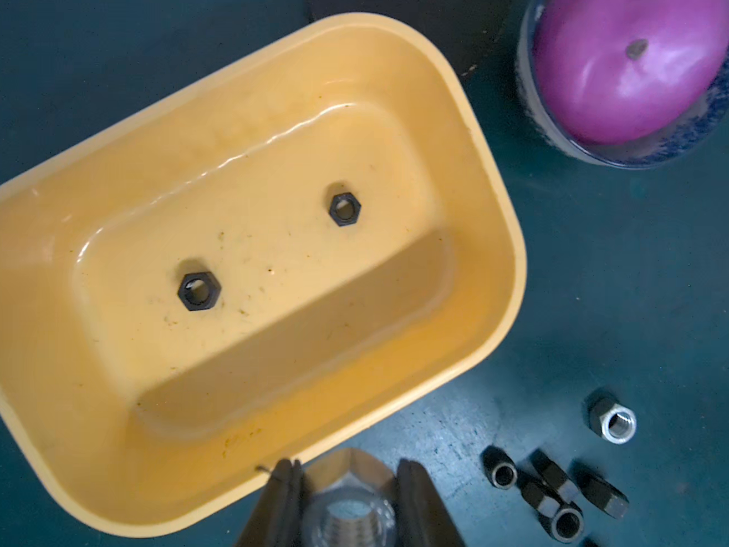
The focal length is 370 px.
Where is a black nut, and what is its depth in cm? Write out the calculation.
Position in the image: (199, 288)
Endpoints: (178, 294), (221, 288)
Size in the image = sqrt((221 - 178)^2 + (294 - 288)^2) = 43 px
True size: about 2.4 cm
Depth = focal length * true size / size in the image = 370 * 2.4 / 43 = 20.7 cm
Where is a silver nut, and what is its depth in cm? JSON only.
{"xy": [351, 489], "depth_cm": 8.3}
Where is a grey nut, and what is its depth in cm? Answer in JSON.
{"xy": [602, 494], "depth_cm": 23.7}
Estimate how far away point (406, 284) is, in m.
0.235
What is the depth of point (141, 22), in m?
0.216
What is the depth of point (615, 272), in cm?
24.7
